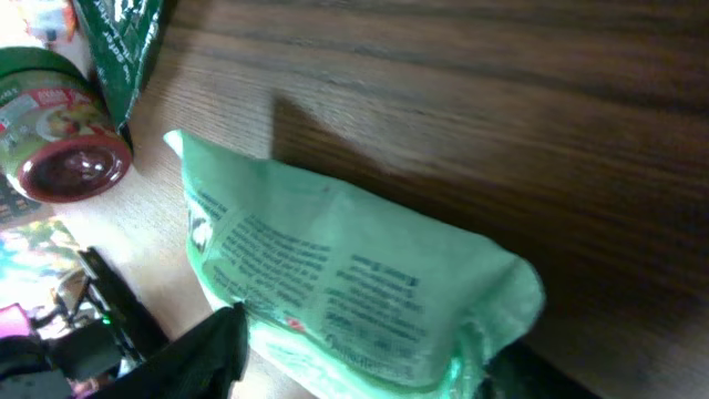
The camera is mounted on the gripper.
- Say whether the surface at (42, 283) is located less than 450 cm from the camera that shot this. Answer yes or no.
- yes
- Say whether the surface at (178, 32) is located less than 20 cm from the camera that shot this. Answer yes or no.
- yes
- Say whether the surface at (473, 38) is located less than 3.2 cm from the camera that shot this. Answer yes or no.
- no
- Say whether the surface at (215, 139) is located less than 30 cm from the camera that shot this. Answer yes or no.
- yes
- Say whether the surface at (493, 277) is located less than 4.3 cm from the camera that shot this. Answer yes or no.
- no
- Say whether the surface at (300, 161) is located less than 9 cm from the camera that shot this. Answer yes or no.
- no
